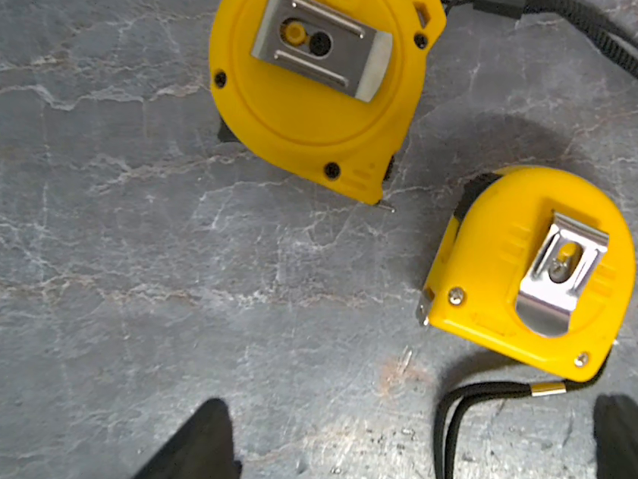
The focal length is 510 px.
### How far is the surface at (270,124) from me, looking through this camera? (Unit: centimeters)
Around 14 centimeters.

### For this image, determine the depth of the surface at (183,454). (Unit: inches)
4 inches or so.

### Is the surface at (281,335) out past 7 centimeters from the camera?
yes

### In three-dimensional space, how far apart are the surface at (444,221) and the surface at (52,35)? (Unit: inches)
5 inches or so.

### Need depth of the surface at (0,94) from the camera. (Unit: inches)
I'd say 6 inches.

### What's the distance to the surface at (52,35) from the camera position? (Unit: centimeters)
I'd say 16 centimeters.

